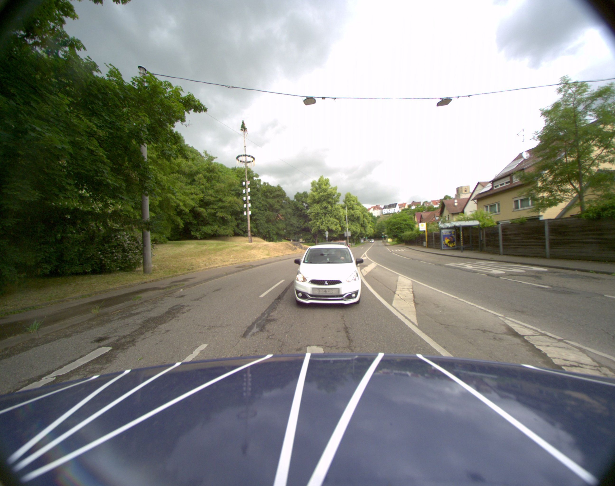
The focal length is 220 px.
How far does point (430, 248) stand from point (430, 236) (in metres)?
1.60

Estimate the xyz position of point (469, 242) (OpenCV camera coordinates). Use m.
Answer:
(15.39, -0.29, 20.73)

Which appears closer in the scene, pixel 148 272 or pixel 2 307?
pixel 2 307

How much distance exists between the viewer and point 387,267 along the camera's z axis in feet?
42.6

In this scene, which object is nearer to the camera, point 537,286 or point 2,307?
point 2,307

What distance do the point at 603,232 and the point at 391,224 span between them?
4120 cm

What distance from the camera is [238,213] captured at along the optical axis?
4618 centimetres

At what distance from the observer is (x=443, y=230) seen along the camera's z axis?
84.9ft

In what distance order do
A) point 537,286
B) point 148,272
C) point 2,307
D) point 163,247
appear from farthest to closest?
point 163,247
point 148,272
point 537,286
point 2,307

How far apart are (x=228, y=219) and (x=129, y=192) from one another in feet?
115

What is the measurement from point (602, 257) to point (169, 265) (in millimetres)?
21219

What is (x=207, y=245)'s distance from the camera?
87.7 feet

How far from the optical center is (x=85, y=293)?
23.8 ft

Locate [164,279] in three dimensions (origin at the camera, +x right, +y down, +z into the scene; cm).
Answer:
(-656, 157, 983)

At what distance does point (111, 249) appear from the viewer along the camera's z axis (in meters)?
10.4

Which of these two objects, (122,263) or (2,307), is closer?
(2,307)

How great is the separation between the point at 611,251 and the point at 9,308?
20749 mm

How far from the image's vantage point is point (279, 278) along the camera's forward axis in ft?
33.9

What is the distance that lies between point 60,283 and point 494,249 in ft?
80.6

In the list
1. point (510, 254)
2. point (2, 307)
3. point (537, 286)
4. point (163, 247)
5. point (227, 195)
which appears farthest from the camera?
point (227, 195)

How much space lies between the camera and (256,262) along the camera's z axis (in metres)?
17.2

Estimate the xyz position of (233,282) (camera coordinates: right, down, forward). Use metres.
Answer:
(-3.32, 1.65, 9.57)

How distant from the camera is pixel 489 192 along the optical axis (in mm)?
28713
